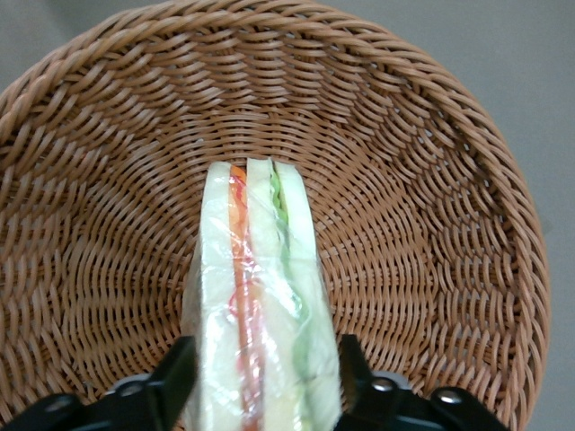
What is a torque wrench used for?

It tightens bolts or nuts to a specific torque.

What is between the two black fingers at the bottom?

A wrapped sandwich

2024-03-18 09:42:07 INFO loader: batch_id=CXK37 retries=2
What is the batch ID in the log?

CXK37

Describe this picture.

A black gripper is around a plastic-wrapped sandwich with white bread and red and green fillings, inside a round brown wicker basket on a grey surface.

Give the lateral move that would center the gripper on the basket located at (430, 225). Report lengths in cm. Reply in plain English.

For the fingers to line up with the basket located at (430, 225), the hand should shift 9.7 cm right.

